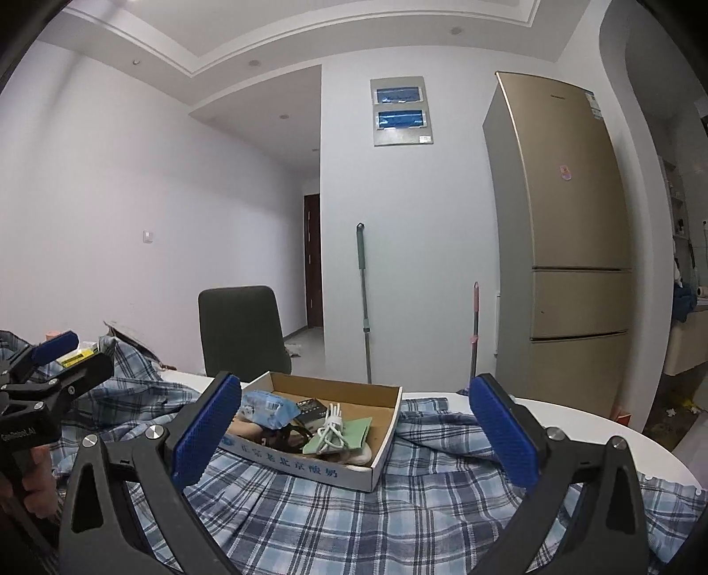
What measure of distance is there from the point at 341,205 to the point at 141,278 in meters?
1.506

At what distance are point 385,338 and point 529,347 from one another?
0.784 meters

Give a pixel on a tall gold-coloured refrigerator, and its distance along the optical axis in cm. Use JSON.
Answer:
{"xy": [571, 239], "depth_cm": 75.0}

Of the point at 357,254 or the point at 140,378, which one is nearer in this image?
the point at 140,378

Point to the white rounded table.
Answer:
[575, 414]

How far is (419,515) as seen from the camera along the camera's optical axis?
7.57 inches

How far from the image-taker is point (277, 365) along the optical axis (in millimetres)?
1240

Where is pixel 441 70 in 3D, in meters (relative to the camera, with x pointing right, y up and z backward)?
(0.568, 1.433, -1.219)

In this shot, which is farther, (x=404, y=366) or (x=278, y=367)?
(x=404, y=366)

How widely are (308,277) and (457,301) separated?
11.027 feet

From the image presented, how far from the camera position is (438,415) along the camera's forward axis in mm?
368

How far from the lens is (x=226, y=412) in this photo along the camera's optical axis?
94 mm

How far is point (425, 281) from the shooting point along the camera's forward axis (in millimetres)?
1394

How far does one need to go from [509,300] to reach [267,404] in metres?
1.194

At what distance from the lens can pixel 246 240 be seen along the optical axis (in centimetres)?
290.6

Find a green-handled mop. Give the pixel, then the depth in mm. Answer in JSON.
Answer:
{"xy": [364, 300], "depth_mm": 1460}

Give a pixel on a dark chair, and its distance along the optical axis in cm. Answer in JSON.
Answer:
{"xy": [241, 330], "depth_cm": 110.7}

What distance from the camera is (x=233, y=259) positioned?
2675 mm

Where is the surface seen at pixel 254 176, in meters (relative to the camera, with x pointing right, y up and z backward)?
(-1.201, 1.464, -2.960)

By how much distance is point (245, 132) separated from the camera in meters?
2.426
